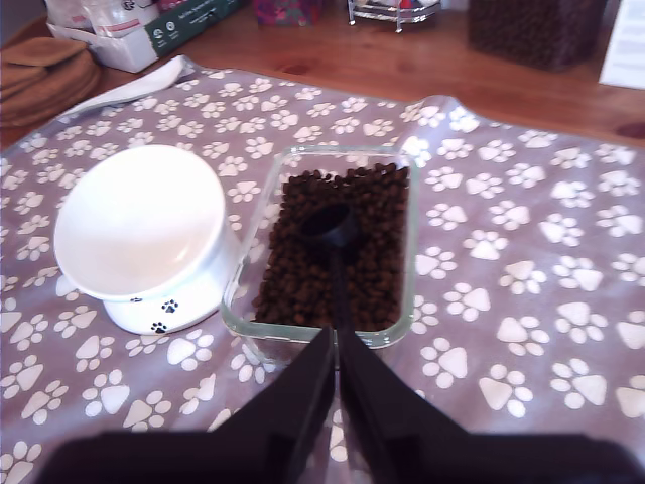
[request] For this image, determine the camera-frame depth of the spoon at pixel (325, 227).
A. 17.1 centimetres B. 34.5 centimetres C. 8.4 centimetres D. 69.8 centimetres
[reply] B
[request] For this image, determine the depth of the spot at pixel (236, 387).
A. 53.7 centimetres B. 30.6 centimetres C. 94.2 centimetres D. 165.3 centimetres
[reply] B
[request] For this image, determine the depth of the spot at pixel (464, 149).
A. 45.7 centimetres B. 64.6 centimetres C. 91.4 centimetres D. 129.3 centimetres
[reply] A
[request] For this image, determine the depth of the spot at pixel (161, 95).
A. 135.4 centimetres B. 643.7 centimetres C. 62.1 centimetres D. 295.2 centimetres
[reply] C
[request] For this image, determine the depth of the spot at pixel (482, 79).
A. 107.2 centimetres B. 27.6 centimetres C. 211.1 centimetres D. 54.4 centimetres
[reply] D
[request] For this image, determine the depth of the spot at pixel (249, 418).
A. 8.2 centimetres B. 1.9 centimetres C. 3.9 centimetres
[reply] A
